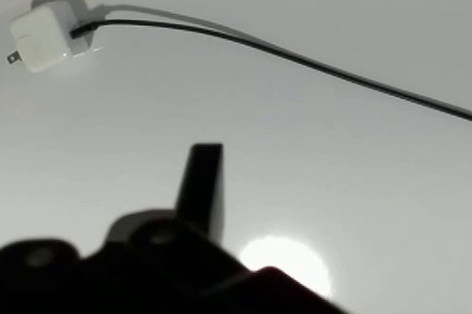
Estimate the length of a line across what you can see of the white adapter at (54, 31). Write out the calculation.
Actual size ~ 5.1 cm
Endpoints: (16, 48), (76, 22)
Size in pixels = sqrt((76 - 16)**2 + (48 - 22)**2) = 65 px
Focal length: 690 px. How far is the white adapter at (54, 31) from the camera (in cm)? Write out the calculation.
Depth = focal length * actual size / size in pixels = 690 * 5.1 / 65 = 54.1 cm
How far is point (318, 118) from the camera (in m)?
0.504
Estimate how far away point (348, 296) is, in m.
0.529
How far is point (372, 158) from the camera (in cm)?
49.9
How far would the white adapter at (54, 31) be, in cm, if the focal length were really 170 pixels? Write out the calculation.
Depth = focal length * actual size / size in pixels = 170 * 5.1 / 65 = 13.3 cm
